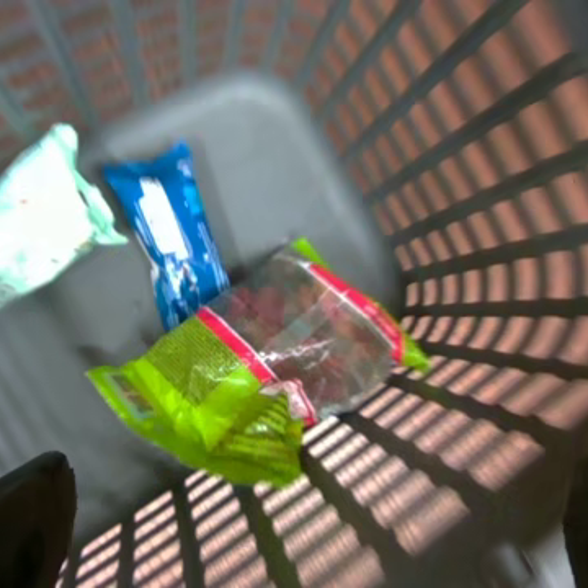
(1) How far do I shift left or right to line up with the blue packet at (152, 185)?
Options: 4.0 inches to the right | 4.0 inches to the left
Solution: 4.0 inches to the left
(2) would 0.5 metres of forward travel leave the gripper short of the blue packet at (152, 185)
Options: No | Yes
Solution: No
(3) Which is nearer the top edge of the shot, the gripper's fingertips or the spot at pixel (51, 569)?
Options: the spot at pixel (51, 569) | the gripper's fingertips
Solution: the gripper's fingertips
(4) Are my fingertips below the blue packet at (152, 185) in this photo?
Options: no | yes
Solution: yes
